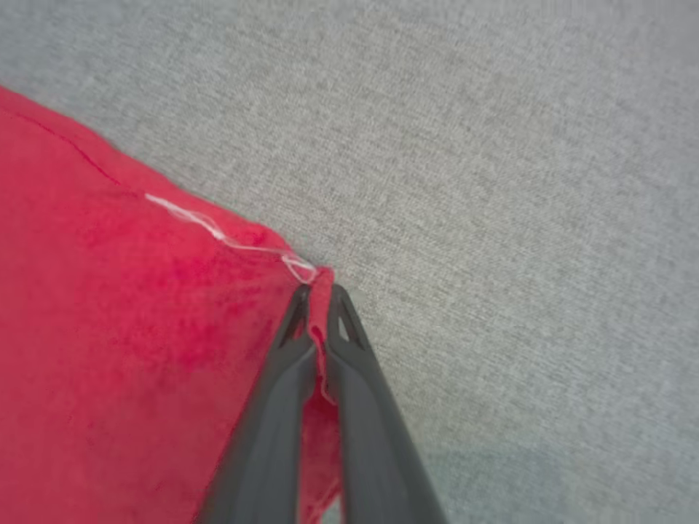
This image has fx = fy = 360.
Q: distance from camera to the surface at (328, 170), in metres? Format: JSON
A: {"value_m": 0.119}
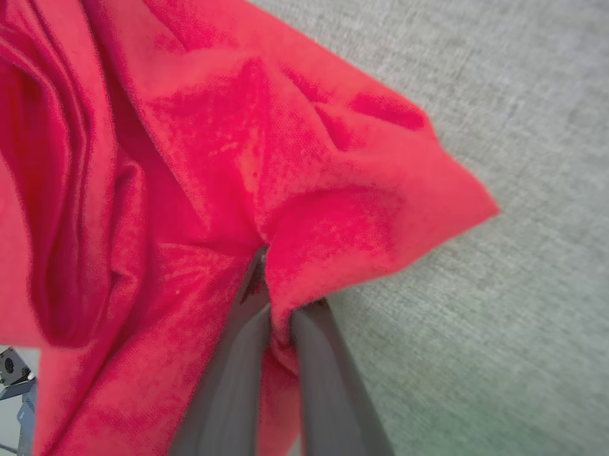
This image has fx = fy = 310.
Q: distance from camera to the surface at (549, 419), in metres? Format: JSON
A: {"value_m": 0.083}
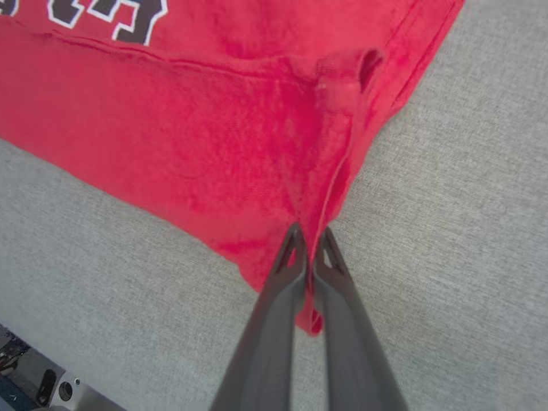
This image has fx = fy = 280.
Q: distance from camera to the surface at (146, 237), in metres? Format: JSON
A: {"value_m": 0.165}
